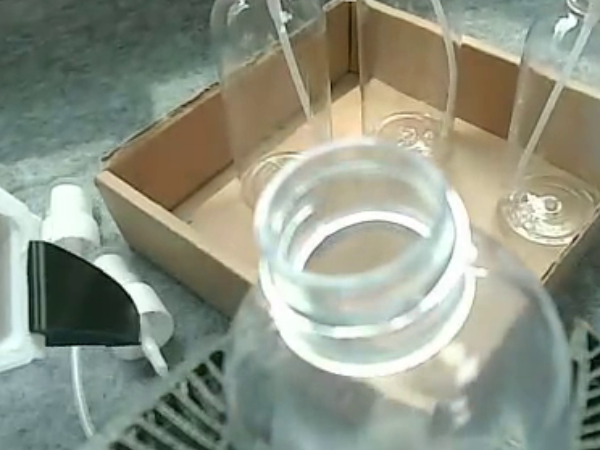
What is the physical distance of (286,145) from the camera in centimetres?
28.1

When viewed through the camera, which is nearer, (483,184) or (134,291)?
(134,291)

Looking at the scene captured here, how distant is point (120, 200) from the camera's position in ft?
0.894

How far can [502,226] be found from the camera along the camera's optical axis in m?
0.295

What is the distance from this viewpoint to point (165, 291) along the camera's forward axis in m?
0.290

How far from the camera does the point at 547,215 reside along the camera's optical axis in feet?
0.899

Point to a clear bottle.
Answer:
[368,342]

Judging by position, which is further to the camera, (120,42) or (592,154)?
(120,42)

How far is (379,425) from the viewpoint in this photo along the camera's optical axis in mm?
91

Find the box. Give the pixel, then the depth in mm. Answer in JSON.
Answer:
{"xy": [176, 234], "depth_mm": 252}

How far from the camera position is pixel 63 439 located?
25.2 centimetres

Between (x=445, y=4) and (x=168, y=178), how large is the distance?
5.21 inches

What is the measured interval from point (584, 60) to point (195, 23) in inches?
9.97

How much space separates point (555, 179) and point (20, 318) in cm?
18.2

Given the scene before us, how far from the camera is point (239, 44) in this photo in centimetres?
24.8

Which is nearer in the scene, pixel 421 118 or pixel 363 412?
pixel 363 412

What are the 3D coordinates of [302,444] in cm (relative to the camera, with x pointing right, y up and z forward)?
(0.0, -2.8, 9.5)

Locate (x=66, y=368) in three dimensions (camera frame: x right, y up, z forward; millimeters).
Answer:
(-83, -51, 271)
